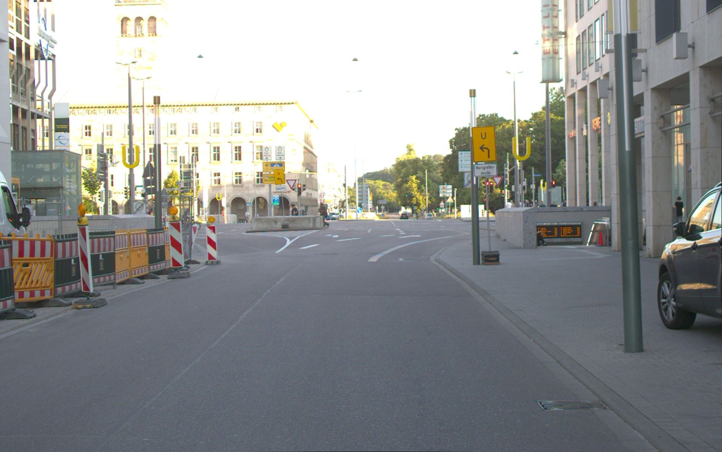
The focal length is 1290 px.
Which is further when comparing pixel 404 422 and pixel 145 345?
pixel 145 345

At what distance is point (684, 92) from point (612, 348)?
63.1 feet

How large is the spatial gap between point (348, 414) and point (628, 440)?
215cm

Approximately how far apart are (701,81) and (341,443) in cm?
2288

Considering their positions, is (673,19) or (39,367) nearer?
(39,367)

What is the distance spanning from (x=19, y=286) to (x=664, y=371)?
9.69 metres

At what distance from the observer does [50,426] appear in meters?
9.27

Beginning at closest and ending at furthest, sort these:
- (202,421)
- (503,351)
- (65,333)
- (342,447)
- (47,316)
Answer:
(342,447) → (202,421) → (503,351) → (65,333) → (47,316)

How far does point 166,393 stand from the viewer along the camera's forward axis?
10.7m

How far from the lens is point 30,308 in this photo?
2024 cm

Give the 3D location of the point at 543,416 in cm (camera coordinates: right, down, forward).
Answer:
(141, 147, 981)

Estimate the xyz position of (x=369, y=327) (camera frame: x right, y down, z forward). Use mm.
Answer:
(149, 1386, 16896)

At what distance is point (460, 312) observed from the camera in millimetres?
19566

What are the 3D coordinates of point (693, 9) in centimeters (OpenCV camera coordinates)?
(751, -471, 2885)

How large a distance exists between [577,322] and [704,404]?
716cm

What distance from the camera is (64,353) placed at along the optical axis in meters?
14.3

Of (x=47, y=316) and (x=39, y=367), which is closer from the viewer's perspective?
(x=39, y=367)

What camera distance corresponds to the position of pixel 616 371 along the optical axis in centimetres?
1218

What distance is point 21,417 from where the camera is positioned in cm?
974

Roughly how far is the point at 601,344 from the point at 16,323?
8.34 metres

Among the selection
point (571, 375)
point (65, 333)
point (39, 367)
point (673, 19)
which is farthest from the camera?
point (673, 19)

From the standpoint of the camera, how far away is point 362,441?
344 inches

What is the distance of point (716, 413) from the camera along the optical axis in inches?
380
